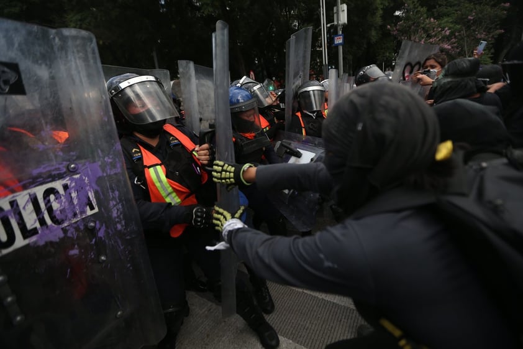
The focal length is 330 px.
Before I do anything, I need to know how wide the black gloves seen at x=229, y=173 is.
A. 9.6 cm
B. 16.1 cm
A
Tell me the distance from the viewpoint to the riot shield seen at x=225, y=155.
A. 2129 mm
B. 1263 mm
B
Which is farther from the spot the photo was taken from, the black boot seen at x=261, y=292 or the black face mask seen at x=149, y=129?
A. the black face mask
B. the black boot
B
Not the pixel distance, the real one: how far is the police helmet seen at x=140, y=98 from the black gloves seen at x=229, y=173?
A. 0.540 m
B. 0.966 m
A
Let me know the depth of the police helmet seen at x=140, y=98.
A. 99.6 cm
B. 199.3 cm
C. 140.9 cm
C
